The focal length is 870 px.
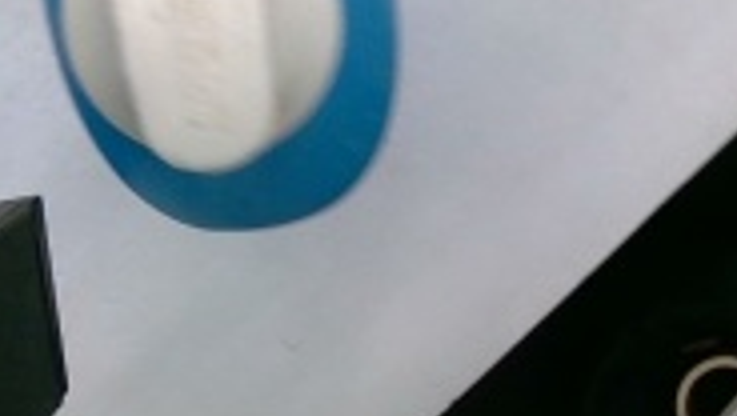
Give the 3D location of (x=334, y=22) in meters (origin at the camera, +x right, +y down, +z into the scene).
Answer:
(-0.004, -0.022, 0.105)

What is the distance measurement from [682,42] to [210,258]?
0.182 meters

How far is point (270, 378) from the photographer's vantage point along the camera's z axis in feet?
1.054

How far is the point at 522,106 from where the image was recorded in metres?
0.305

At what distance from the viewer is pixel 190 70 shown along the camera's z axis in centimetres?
9.4

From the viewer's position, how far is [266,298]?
12.34 inches

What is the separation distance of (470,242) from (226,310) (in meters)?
0.091

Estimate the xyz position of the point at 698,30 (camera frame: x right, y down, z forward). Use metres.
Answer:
(0.116, -0.062, 0.301)

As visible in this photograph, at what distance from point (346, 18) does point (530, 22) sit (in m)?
0.196

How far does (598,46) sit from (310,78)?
22.0cm

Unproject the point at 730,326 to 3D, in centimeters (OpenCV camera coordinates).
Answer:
(18.9, 6.1, 44.7)

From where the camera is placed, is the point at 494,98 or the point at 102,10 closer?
the point at 102,10

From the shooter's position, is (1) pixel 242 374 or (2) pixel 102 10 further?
(1) pixel 242 374

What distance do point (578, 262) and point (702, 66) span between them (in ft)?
0.271

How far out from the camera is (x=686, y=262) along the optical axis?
451mm

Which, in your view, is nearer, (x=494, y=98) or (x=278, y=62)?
(x=278, y=62)

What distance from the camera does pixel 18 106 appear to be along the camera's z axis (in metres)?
0.290

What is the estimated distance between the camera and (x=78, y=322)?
310 mm

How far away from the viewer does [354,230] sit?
0.310 m

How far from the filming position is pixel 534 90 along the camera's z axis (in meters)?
0.303

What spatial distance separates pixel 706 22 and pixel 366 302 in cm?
15.6
